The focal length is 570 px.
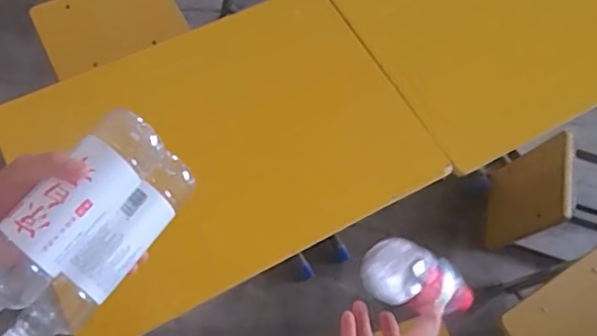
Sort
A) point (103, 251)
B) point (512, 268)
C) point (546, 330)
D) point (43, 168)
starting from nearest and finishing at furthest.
point (43, 168), point (103, 251), point (546, 330), point (512, 268)

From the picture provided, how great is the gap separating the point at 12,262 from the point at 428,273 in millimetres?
417

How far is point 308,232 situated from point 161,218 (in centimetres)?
45.3

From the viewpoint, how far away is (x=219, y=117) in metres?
0.94

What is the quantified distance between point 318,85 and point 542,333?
0.68 m

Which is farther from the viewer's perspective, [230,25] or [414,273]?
[230,25]

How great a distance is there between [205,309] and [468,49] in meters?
0.88

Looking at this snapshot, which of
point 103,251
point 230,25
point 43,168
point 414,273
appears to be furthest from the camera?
point 230,25

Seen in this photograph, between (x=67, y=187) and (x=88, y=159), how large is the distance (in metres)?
0.03

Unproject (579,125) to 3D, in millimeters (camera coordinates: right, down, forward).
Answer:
(870, -144, 1985)

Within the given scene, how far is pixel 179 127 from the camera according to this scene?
92.0 centimetres

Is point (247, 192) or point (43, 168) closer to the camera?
point (43, 168)

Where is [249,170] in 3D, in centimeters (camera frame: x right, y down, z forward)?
(-8.4, 0.4, 94.4)

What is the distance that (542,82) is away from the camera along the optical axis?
97.4cm

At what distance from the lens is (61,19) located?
4.194 feet

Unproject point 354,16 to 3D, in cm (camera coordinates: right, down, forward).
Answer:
(8.6, -24.5, 92.4)

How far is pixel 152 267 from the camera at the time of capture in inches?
36.58

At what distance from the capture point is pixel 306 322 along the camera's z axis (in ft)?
5.16

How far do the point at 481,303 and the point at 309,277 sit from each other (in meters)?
0.45

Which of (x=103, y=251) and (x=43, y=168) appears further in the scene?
(x=103, y=251)

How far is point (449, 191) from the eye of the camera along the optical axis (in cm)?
167.9

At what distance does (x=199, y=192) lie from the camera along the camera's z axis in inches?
37.03

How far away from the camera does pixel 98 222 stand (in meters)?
0.45
